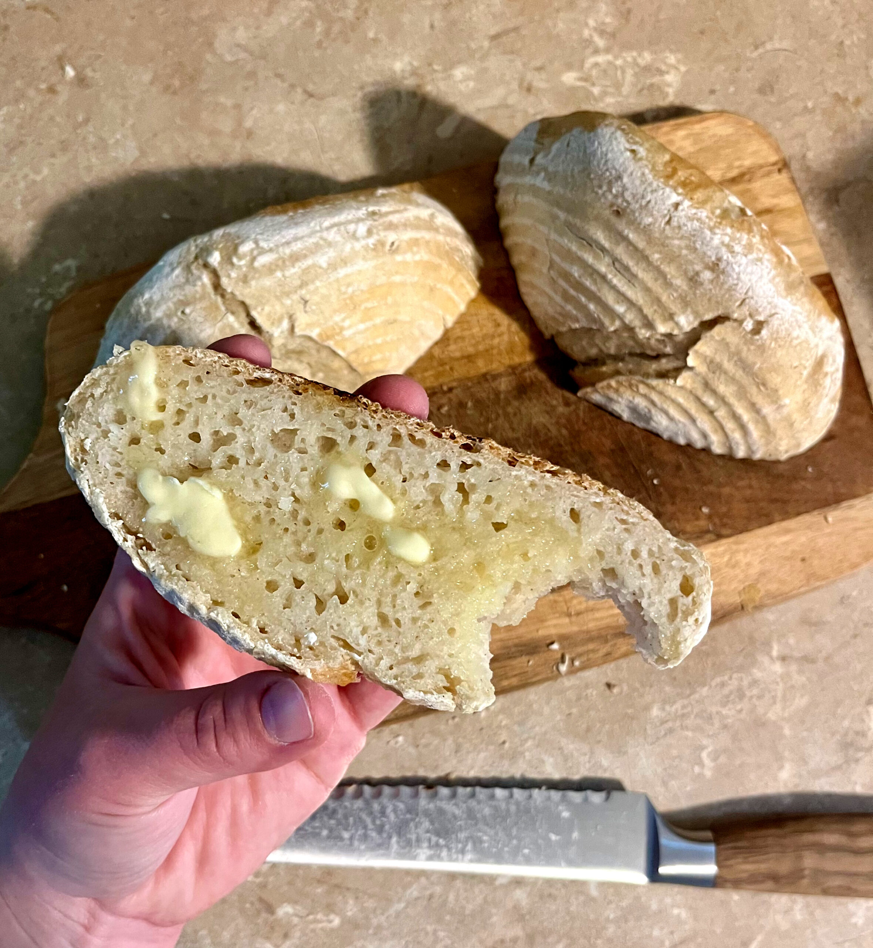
Measured point to point, the serrated knife blade @ (500, 834) and the surface at (741, 407) are 17.4 cm apart.
Relative to the camera, the serrated knife blade sits at a depth of 34.2 cm.
The direct distance between the surface at (596, 339) and the surface at (257, 784) works out to 19.5 cm.
The estimated depth of the surface at (741, 407) from the camera is 33.7 cm.
From where the picture was taken, the surface at (596, 339) is about 35.0 cm away.
